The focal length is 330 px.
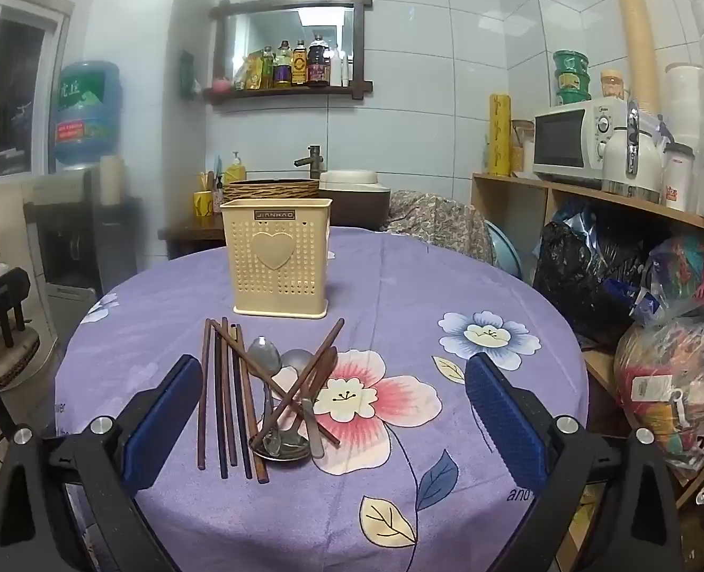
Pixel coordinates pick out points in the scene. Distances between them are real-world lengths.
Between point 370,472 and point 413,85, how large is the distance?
1.508 metres

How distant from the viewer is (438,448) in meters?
0.233

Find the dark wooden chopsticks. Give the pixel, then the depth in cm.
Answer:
(226, 398), 27.8 cm

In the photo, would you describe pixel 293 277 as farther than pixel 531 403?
Yes

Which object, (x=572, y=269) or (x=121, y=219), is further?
(x=121, y=219)

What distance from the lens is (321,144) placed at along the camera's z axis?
136.0 centimetres

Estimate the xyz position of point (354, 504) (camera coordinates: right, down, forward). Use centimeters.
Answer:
(0.4, 14.7, 18.4)

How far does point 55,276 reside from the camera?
84.8 centimetres

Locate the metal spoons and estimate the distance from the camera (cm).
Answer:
[264, 357], 32.5 cm

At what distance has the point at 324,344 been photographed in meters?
0.363

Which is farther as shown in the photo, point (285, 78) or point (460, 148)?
point (460, 148)

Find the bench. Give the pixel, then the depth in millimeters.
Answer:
(440, 223), 1019 millimeters

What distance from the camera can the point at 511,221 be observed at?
1.395 metres

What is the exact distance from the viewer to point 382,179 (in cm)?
142.5

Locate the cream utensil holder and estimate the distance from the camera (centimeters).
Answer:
(277, 258), 41.0 centimeters

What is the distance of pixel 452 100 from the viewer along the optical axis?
129.1 centimetres

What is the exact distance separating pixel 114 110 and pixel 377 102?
1118 millimetres

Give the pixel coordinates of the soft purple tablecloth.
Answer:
(491,451)

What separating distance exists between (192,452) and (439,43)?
168.8cm

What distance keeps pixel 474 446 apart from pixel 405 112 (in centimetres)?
142.4

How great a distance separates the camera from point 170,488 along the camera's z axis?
17.5 centimetres

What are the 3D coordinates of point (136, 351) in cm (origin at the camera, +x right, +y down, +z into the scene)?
(-25.7, 8.4, 32.4)
